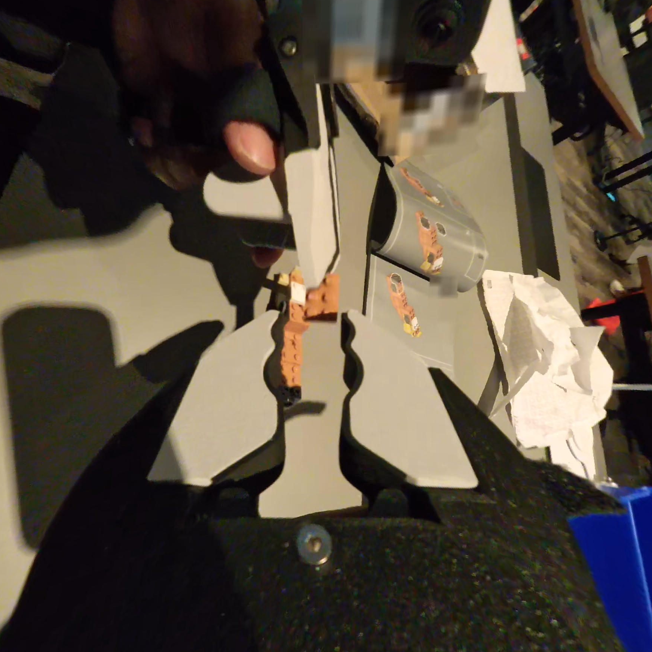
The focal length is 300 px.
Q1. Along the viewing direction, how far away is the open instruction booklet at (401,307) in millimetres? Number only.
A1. 311

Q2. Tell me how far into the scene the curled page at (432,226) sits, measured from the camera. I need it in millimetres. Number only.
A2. 306

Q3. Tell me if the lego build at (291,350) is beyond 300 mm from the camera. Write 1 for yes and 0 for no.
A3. 0

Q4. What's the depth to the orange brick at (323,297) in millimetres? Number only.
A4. 146

